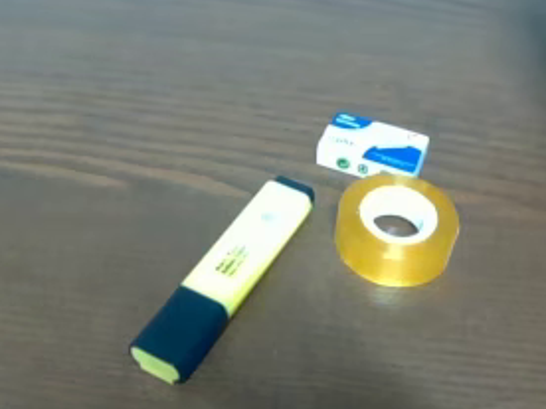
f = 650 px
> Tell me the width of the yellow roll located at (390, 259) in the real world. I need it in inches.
2.1 inches
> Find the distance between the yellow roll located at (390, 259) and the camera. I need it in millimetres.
281 millimetres
